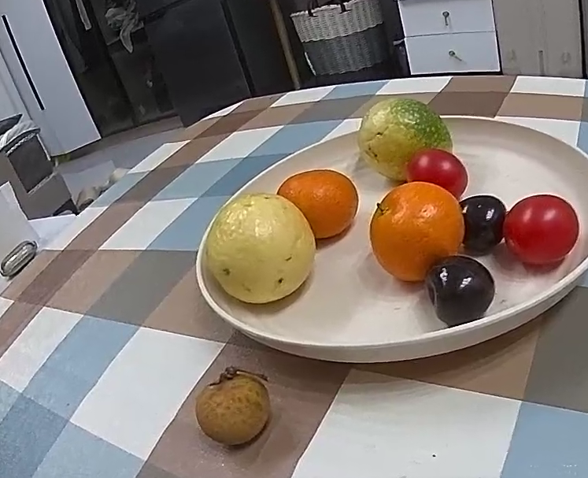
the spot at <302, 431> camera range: 16.1 centimetres
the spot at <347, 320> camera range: 19.6 centimetres
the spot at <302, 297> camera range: 21.8 centimetres
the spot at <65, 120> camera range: 301.9 centimetres
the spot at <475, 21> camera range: 152.2 centimetres
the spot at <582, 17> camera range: 130.3 centimetres
